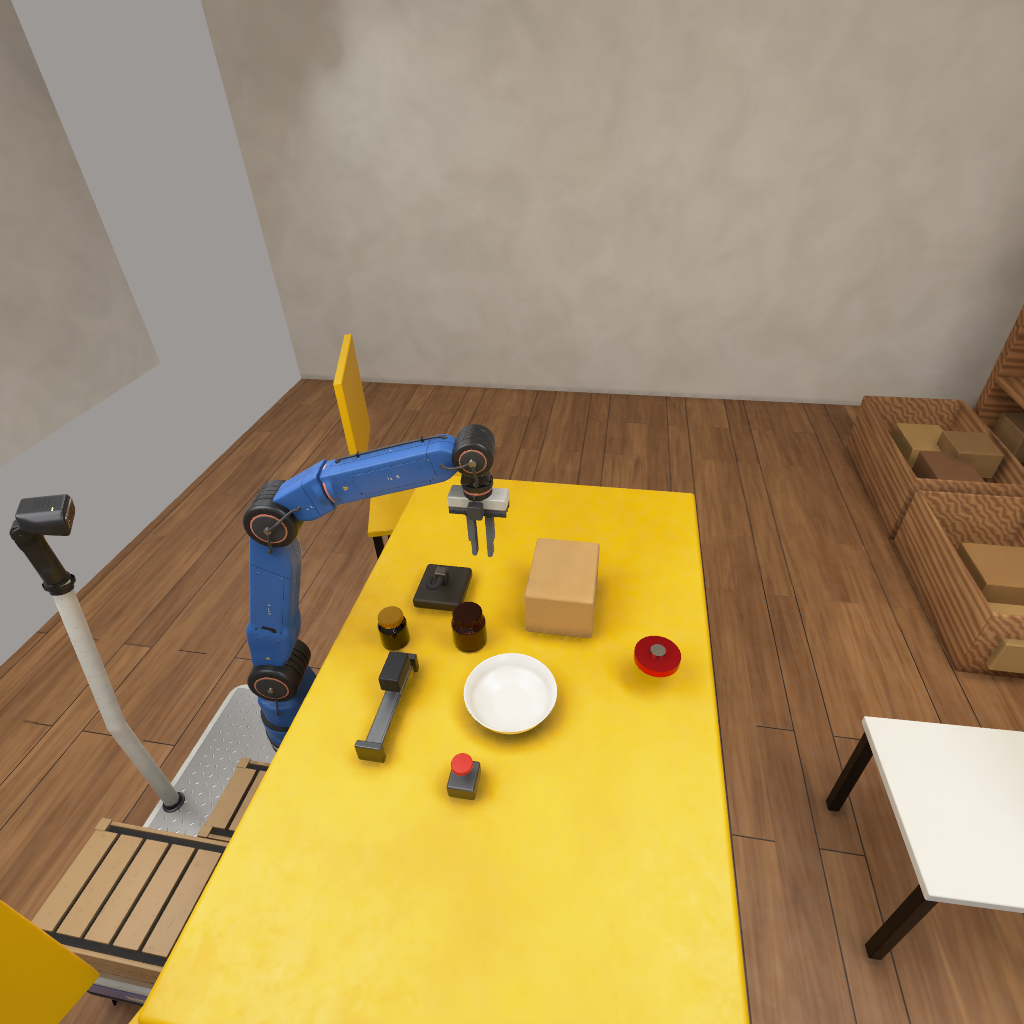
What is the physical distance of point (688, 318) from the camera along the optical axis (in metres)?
3.904

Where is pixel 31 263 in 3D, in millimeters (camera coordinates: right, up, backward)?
(-3108, 1607, -3887)

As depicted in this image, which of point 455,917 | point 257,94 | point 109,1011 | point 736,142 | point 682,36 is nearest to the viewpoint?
point 455,917

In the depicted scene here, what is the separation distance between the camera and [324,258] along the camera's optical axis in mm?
4090

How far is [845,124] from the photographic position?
316.1cm

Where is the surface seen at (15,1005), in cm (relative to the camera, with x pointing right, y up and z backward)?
(-77.9, -77.4, -94.3)

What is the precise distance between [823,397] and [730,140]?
173.4 centimetres

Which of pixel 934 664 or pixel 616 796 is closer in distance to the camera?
pixel 616 796

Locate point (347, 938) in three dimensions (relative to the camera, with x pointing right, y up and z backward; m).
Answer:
(-0.295, -0.764, -1.076)

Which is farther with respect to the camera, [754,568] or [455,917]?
[754,568]

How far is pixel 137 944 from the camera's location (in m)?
1.307

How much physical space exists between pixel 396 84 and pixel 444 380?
5.935ft

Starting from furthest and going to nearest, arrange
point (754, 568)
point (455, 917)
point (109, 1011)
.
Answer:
point (754, 568), point (109, 1011), point (455, 917)

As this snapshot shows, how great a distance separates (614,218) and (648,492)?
7.465ft

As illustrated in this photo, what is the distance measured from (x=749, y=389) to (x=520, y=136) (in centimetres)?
216.1

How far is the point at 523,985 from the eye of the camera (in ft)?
3.324

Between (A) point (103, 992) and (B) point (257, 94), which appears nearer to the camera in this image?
(A) point (103, 992)

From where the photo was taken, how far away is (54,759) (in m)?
2.169

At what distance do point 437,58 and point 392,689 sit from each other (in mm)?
3466

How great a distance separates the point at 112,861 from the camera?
4.742 feet

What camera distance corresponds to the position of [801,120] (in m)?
3.184

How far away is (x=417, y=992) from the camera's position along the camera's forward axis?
1.011m

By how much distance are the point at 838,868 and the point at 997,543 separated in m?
1.900
